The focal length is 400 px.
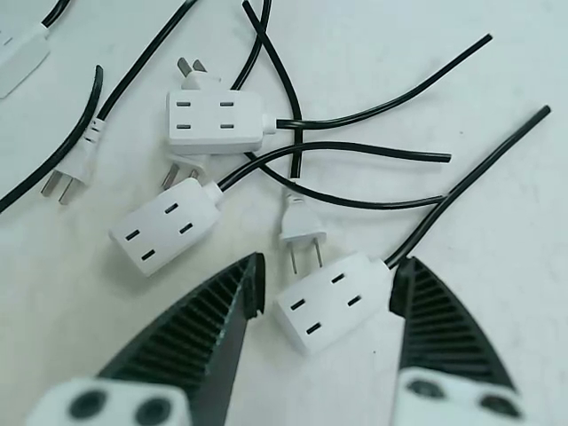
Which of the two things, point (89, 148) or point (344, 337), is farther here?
point (89, 148)

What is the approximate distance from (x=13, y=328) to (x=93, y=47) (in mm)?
183

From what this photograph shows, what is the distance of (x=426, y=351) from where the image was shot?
8.9 cm

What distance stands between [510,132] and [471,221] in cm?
6.0

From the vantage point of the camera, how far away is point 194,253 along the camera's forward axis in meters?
0.212

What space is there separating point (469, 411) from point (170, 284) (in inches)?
6.54

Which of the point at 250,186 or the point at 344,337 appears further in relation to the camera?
the point at 250,186

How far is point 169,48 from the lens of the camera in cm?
26.5

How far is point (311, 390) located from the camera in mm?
185

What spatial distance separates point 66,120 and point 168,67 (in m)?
0.071

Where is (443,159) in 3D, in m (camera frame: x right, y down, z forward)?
(0.081, -0.029, 0.215)

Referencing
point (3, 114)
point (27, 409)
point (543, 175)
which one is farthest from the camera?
point (3, 114)

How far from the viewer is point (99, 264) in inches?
8.43

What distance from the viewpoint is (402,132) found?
9.06 inches

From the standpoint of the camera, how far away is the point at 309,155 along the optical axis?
22.9 cm

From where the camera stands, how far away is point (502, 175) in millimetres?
217

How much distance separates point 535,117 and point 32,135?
29.5 cm

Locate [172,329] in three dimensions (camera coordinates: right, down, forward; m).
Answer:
(-0.029, 0.028, 0.096)

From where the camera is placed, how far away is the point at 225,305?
0.356 ft

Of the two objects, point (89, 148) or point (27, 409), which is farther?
point (89, 148)

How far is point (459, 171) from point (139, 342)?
0.613 feet

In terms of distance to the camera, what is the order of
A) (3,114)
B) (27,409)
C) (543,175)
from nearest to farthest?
(27,409), (543,175), (3,114)

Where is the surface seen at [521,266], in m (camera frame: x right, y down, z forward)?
(0.113, 0.026, 0.199)
